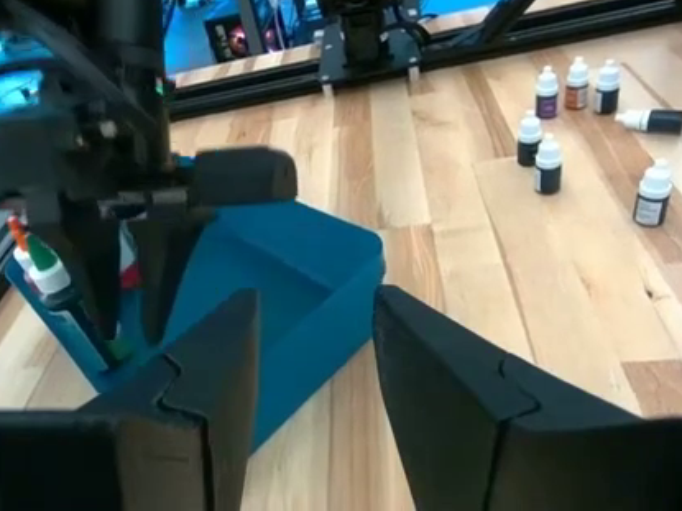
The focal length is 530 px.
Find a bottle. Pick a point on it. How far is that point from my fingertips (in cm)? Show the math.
Where the fingertips would meet: pixel (320, 313), depth ≈ 11.0 cm
Bottle: pixel (656, 183), depth ≈ 34.9 cm
Ahead = object depth − fingertip depth = 34.9 − 11.0 = 23.9 cm
Right of the fingertips ≈ 24.5 cm
Down from the fingertips ≈ -4.4 cm
Straight-line distance = √(ahead² + right² + down²) = √(23.9² + 24.5² + (-4.4)²) = 34.5 cm
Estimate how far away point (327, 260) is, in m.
0.39
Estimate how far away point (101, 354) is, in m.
0.38
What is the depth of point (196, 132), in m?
0.69
